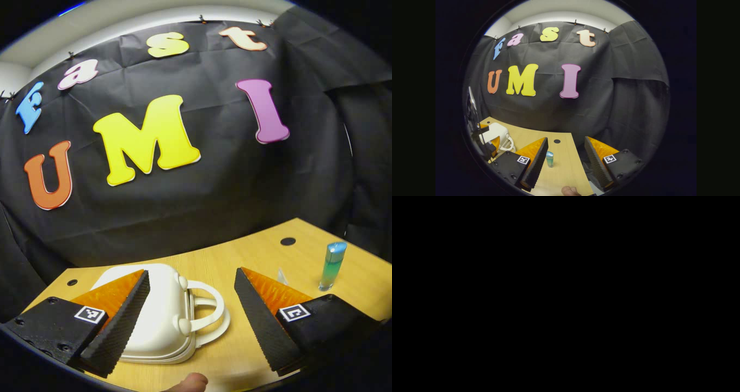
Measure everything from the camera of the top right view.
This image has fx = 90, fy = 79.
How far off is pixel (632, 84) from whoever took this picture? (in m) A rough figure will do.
Looks like 0.58 metres.
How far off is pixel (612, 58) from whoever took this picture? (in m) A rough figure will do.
Looks like 0.71 metres.
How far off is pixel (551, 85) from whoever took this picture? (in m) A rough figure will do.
Looks like 0.71 metres.
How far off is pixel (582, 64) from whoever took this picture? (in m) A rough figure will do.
Looks like 0.68 metres.
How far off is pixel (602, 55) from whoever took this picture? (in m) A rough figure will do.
Looks like 0.69 metres.
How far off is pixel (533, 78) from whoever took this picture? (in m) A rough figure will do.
Looks like 0.69 metres.
